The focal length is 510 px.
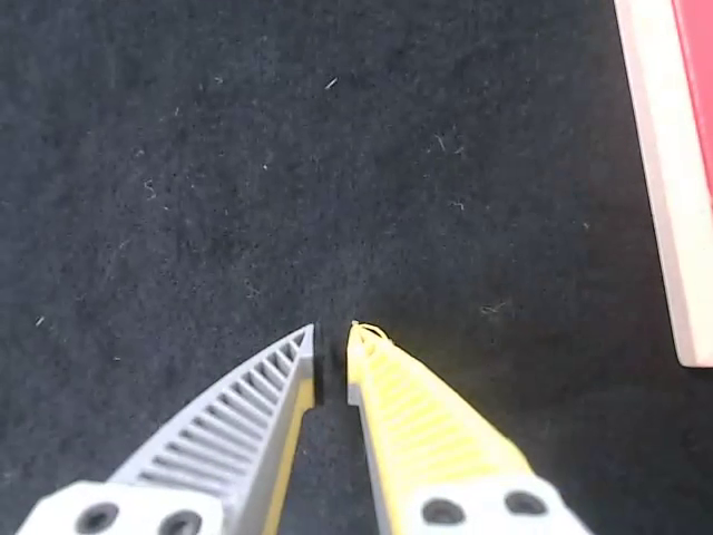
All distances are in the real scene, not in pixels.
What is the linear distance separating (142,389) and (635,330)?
0.446 feet

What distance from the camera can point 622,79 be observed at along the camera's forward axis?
0.140 m

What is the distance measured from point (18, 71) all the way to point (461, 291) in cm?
16.3

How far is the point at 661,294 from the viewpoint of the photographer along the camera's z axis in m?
0.131

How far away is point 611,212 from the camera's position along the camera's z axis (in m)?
0.135

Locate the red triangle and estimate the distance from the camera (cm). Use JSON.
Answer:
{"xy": [696, 67], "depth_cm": 13.1}

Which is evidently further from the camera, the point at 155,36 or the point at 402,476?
the point at 155,36

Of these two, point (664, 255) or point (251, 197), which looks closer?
point (664, 255)

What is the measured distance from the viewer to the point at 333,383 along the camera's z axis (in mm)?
139

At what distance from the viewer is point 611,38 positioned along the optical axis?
142mm

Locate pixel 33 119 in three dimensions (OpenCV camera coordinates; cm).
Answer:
(-10.2, -4.6, 16.7)

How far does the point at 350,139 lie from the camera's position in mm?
149

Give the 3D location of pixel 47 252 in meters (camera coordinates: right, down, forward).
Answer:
(-0.093, -0.003, 0.159)

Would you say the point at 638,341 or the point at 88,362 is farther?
the point at 88,362

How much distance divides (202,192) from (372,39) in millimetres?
69

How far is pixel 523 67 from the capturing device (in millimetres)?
145

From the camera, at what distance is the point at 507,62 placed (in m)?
0.146

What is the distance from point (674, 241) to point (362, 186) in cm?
8.3
